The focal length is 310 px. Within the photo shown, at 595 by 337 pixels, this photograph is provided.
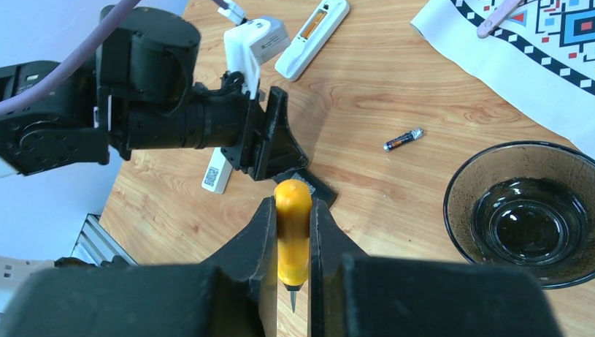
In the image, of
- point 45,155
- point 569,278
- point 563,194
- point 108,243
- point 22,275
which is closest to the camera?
point 569,278

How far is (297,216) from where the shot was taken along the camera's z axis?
127 millimetres

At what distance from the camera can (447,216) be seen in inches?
7.67

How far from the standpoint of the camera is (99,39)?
20.9 centimetres

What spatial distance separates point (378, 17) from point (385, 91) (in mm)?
109

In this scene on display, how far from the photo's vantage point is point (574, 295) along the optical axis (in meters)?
0.232

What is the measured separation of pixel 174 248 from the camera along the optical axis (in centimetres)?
52.3

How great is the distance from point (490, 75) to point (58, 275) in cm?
35.5

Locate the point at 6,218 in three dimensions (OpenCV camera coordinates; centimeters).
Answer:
(-60.6, 10.5, 63.6)

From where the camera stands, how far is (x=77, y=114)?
0.756ft

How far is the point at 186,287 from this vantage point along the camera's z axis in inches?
1.34

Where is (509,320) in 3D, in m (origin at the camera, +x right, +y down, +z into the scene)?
(0.021, 0.015, 0.031)

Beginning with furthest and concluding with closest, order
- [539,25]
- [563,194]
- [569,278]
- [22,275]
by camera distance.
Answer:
[22,275], [539,25], [563,194], [569,278]

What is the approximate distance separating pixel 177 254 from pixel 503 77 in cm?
50.3

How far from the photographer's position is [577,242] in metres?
0.204

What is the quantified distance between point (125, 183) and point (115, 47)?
546 mm

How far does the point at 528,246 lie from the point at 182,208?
0.479 meters

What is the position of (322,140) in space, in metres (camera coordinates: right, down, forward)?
(0.032, -0.036, 0.404)

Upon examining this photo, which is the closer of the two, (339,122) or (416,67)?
(416,67)

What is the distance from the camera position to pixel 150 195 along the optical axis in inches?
24.06

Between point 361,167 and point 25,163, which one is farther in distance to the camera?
point 361,167

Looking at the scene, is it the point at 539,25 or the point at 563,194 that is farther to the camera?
the point at 539,25

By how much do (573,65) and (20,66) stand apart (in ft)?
1.476
